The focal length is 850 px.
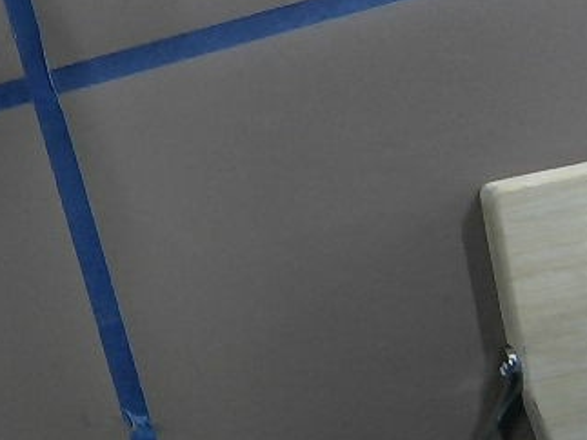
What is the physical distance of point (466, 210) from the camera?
327 millimetres

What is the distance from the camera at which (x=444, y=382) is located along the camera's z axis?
336mm

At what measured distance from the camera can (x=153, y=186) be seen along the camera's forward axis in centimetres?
31.4

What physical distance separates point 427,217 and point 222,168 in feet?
0.264

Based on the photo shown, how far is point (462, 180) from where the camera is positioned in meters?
0.325

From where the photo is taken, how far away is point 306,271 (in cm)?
32.5

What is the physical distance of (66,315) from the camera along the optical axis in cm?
31.8

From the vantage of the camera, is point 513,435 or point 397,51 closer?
point 397,51

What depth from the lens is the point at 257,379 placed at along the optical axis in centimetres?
32.9

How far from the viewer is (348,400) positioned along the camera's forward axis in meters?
0.334

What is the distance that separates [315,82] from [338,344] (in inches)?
3.95

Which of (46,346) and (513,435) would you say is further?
(513,435)

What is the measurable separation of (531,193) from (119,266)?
15.5cm

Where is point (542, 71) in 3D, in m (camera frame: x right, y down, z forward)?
(0.094, -0.056, 0.321)

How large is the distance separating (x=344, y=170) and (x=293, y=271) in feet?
0.142

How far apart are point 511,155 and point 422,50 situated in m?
0.053

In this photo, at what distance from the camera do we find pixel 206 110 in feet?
1.020

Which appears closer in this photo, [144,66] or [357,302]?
[144,66]

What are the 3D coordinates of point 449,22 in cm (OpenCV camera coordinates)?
(5.9, -7.4, 31.5)

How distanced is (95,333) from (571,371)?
0.585ft

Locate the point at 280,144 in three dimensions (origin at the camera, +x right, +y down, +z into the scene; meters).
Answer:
(-0.005, -0.028, 0.316)
